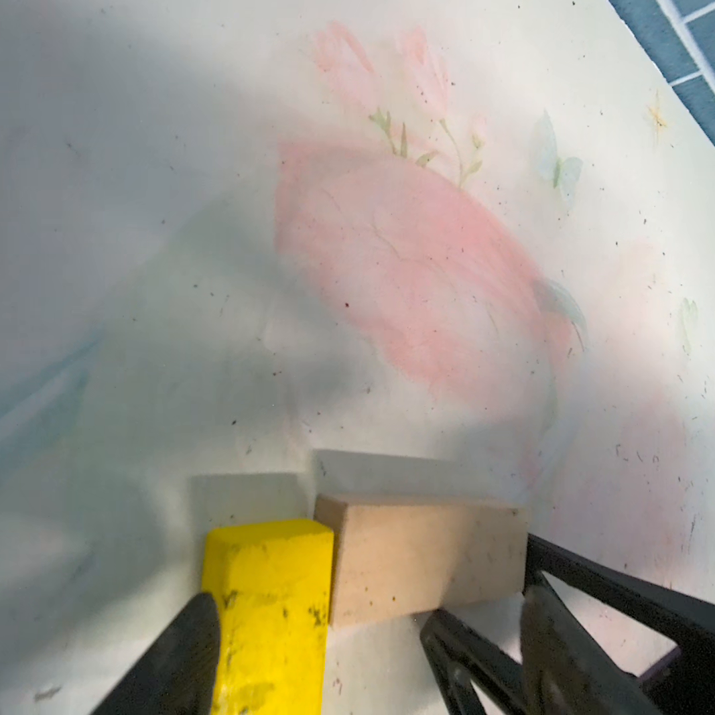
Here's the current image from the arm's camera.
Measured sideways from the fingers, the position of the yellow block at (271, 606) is 2.4 cm to the left.
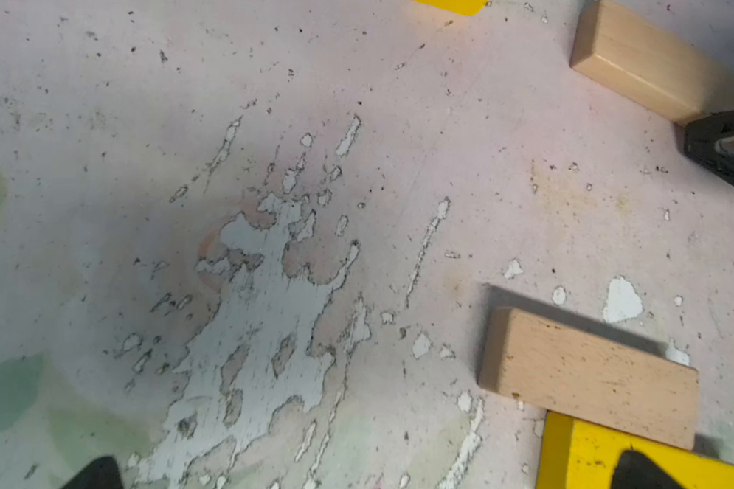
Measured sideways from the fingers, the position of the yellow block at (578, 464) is 7.5 cm to the right.
